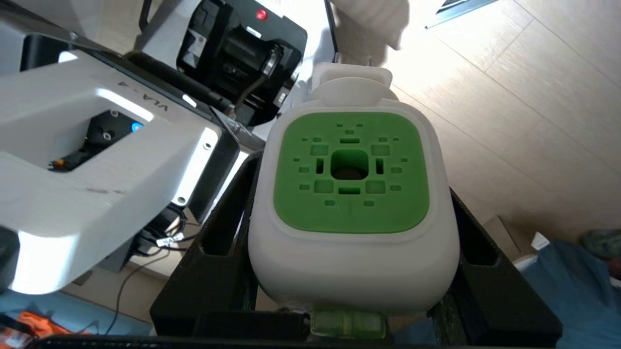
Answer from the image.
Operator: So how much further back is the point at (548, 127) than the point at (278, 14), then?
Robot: Approximately 12.7 inches.
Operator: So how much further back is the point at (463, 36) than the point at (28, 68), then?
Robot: Approximately 24.8 inches.
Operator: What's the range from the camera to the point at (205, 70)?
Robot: Approximately 35.9 inches.
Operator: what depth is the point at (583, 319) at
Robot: Approximately 33.8 inches.
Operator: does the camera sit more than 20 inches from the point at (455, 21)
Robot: Yes.
